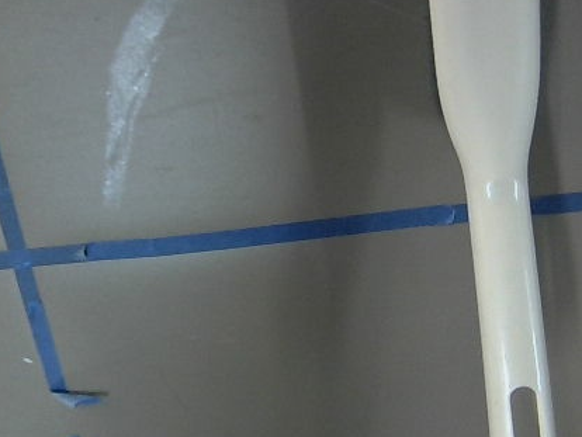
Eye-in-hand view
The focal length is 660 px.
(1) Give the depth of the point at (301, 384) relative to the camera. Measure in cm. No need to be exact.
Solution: 38 cm
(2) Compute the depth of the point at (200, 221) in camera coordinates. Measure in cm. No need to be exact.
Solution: 35 cm
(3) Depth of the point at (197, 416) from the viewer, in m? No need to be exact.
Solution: 0.40 m
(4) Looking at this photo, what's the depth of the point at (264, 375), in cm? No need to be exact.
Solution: 38 cm
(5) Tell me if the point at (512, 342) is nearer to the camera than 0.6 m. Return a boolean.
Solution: true
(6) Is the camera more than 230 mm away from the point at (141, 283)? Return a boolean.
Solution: true
